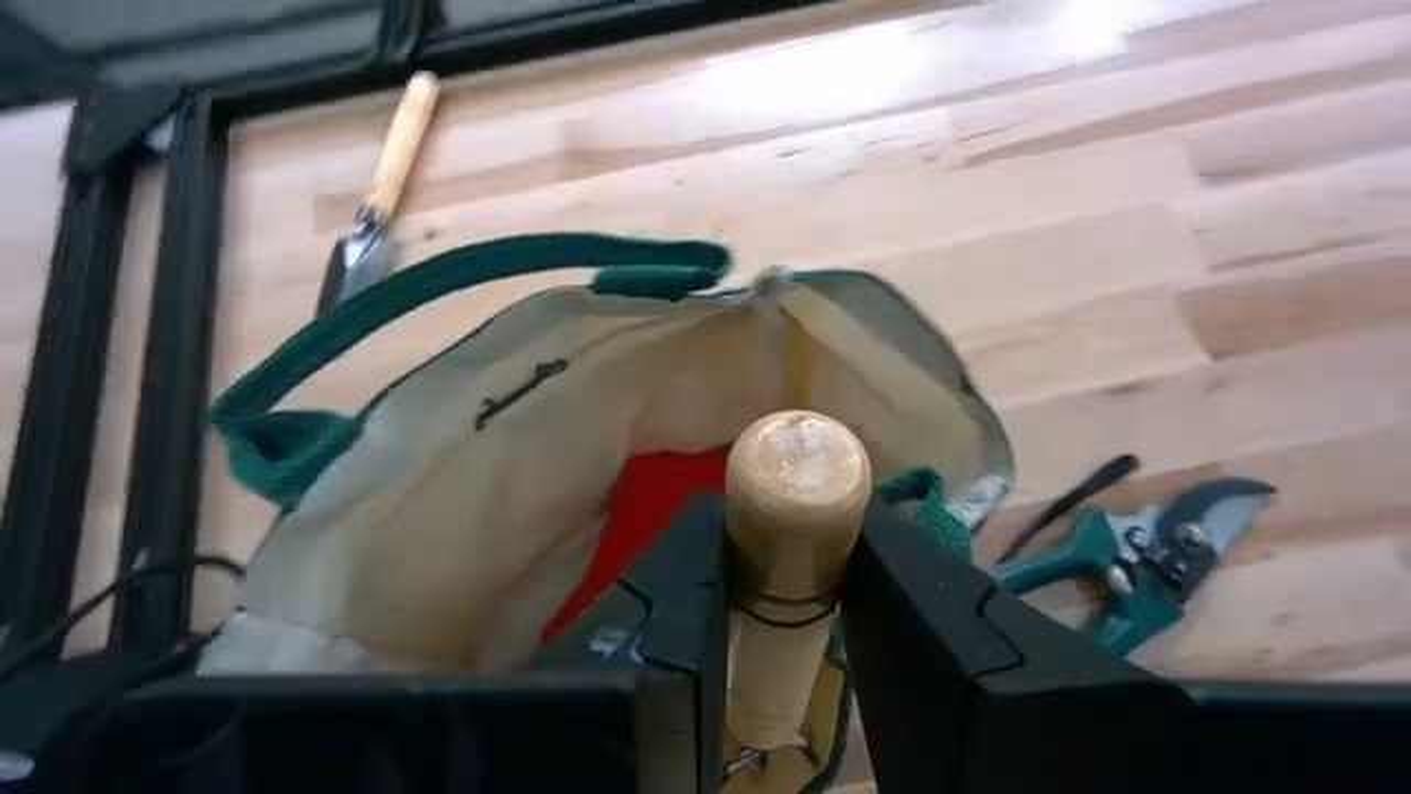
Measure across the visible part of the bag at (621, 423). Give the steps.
Actual size ≈ 17.3 cm
Edges: (283, 512), (941, 339)
Apparent size = √((941 - 283)² + (512 - 339)²) = 680 px
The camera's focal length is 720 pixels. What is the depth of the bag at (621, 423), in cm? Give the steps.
Distance from the camera = focal length × actual size / apparent size = 720 × 17.3 / 680 = 18.3 cm
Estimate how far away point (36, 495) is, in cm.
31.7
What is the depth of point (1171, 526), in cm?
29.1
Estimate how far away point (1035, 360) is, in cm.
33.4
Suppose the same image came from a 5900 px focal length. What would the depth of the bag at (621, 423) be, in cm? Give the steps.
Distance from the camera = focal length × actual size / apparent size = 5900 × 17.3 / 680 = 150.1 cm
